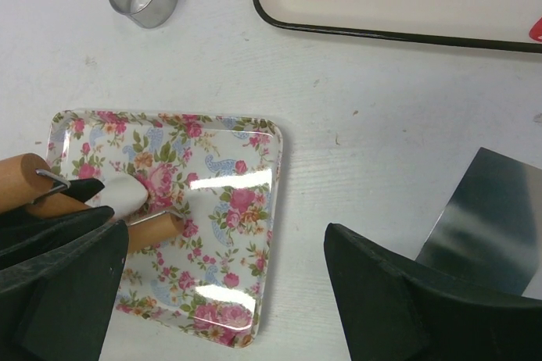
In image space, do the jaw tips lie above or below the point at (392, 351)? In the image, the jaw tips are above the point at (392, 351).
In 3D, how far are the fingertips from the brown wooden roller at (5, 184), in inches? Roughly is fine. My estimate: 6 in.
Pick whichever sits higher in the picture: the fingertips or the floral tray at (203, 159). In the picture, the floral tray at (203, 159) appears higher than the fingertips.
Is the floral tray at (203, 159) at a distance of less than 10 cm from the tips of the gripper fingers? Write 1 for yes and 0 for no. 0
